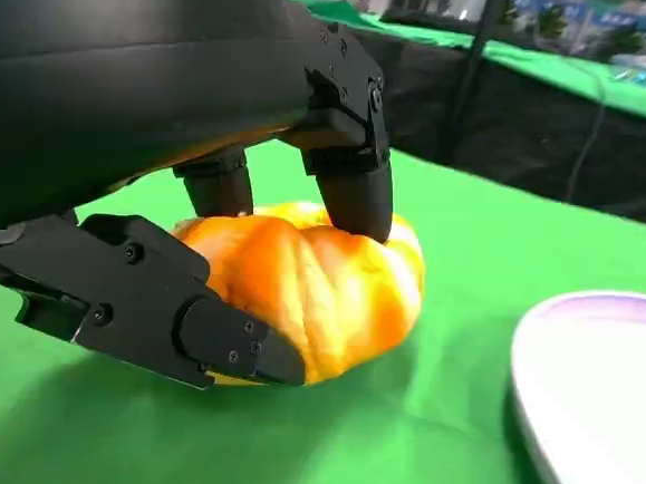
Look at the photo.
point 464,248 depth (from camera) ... 30.0 cm
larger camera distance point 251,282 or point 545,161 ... Point 545,161
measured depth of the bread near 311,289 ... 12.7 cm
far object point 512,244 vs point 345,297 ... Point 512,244
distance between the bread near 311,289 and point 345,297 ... 1.2 cm
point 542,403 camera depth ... 16.7 cm
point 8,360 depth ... 15.2 cm
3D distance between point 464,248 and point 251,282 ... 21.3 cm
